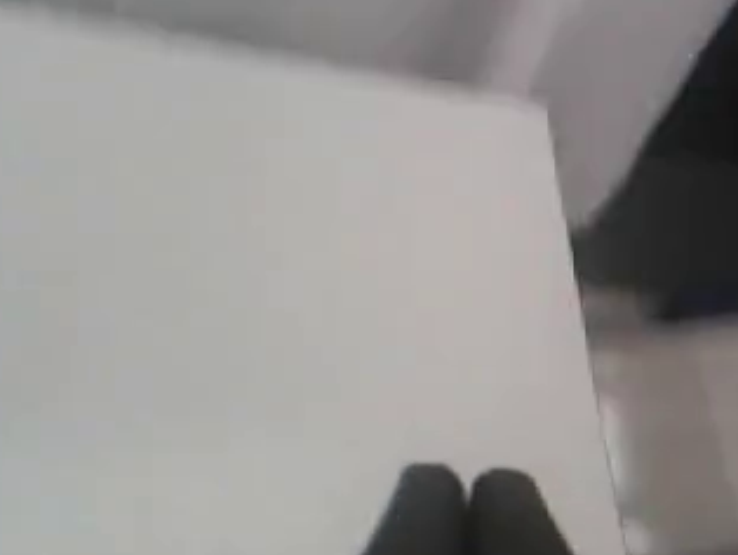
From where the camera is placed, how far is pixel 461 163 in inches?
30.17

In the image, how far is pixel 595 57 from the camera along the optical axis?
2.613 feet

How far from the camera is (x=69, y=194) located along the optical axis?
0.678 meters

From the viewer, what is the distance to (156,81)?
754 millimetres

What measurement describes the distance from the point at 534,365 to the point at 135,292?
0.742ft

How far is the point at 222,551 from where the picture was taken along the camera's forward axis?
555 millimetres

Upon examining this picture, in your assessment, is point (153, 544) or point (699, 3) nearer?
point (153, 544)

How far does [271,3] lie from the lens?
2.470 feet

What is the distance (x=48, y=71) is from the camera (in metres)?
0.738

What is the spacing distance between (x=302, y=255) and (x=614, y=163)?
30.0 centimetres

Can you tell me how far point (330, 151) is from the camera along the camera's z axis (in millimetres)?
746

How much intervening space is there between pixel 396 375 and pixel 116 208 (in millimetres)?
187

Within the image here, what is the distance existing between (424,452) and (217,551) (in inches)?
4.75

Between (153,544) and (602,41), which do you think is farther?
(602,41)

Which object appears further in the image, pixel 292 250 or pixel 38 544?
pixel 292 250

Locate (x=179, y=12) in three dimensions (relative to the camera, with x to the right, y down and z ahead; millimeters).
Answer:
(-118, -167, 756)

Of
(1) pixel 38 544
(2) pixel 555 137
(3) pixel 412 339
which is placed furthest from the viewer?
(2) pixel 555 137

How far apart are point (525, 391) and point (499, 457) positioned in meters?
0.049

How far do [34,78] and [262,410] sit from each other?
0.267m

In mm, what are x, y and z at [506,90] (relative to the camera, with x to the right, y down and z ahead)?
(97, -132, 817)

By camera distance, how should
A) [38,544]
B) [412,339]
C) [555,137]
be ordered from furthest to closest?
[555,137] → [412,339] → [38,544]

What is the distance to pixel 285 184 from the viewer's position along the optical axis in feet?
2.360

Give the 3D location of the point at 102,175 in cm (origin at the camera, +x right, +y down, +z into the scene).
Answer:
(-15.3, -5.9, 69.2)
